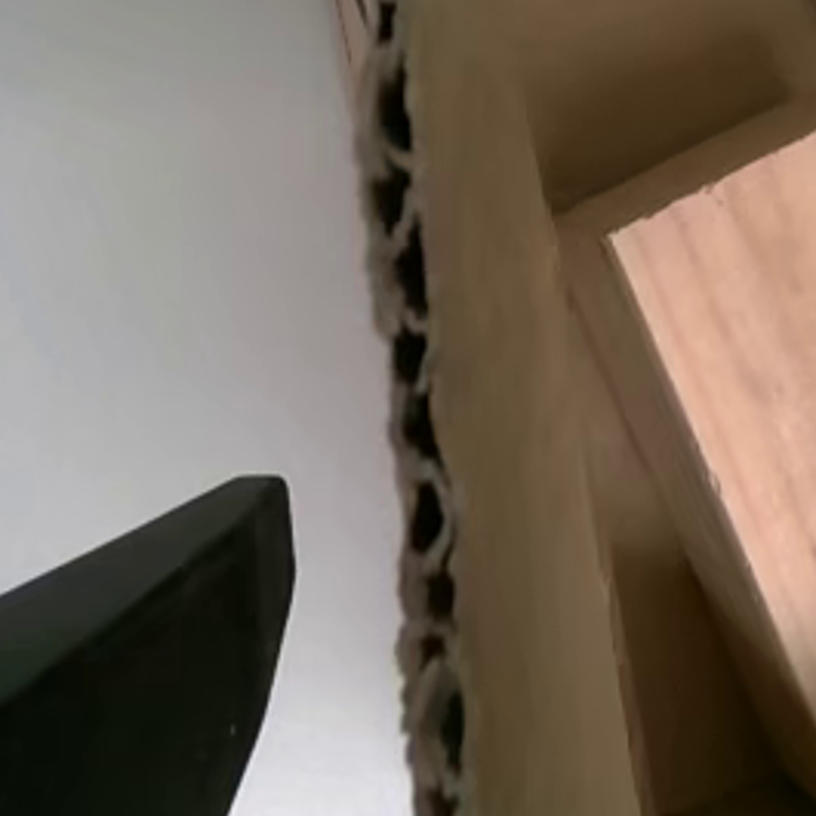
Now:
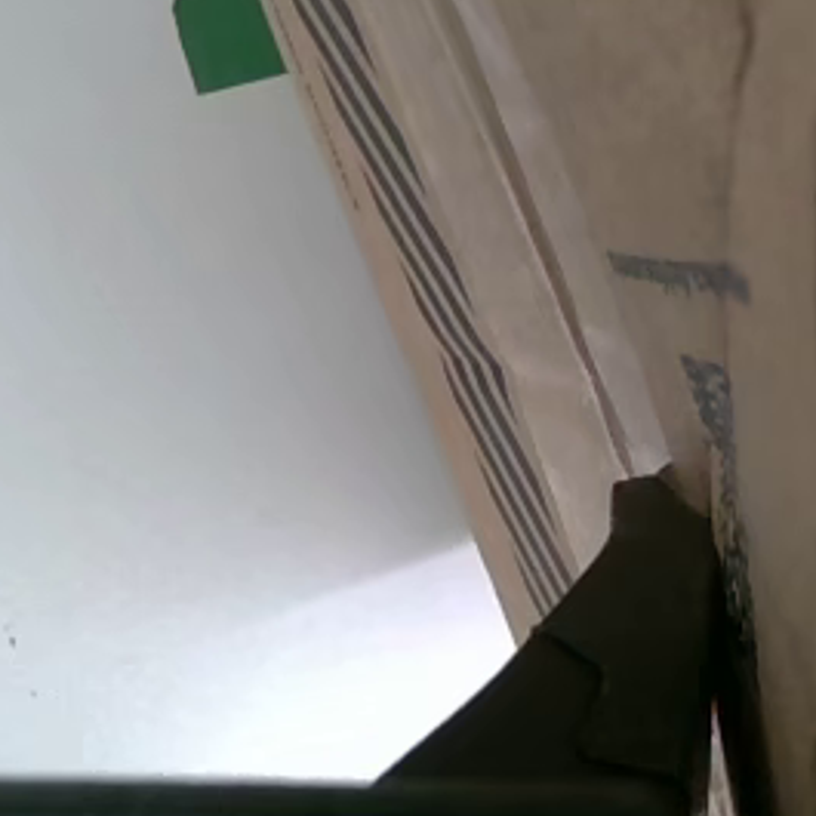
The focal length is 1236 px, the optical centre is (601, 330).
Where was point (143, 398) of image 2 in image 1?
[112, 495]
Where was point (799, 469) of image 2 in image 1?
moved
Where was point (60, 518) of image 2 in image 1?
hidden
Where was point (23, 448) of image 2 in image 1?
out of view
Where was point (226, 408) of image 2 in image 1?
hidden
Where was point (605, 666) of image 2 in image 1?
on the gripper
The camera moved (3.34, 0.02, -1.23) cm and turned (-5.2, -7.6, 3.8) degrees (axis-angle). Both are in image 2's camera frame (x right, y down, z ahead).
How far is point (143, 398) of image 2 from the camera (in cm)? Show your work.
Same point in image 1: (112, 495)
Lens distortion: small
Corrected for the turn = (112, 495) rotated by (5.2, 7.6, -3.8) degrees = (304, 402)
Disparity in x = 304 - 143 = 161 px
Pixels from centre = 304 - 601 = -297 px
Depth = (focal length × move right - pixels from centre × move ahead) / disparity = (1236 × 3.34 - (-297) × (-1.23)) / 161 = (4128.24 - 365.31) / 161 = 3762.93 / 161 = 23.4 cm
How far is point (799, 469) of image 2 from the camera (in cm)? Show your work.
Same point in image 1: it moved, so can't triangulate
Depth ≈ 6.6 cm
